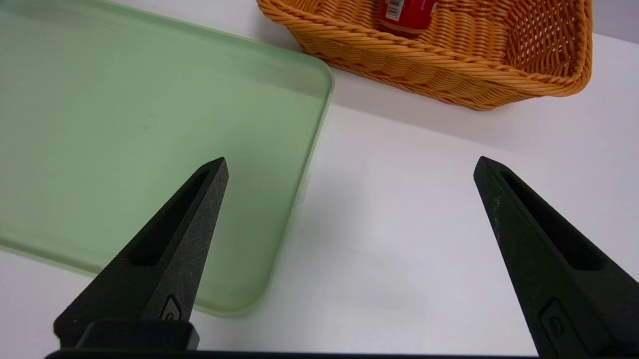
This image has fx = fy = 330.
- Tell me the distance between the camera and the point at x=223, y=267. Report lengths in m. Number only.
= 0.277
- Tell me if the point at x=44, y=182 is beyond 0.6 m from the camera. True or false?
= false
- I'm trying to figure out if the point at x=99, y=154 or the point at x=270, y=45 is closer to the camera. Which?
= point at x=99, y=154
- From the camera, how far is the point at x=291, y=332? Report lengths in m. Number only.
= 0.263
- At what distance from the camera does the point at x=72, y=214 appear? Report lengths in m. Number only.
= 0.284
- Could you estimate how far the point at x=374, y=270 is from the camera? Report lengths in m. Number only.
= 0.286
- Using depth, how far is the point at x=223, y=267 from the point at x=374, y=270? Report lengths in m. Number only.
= 0.131
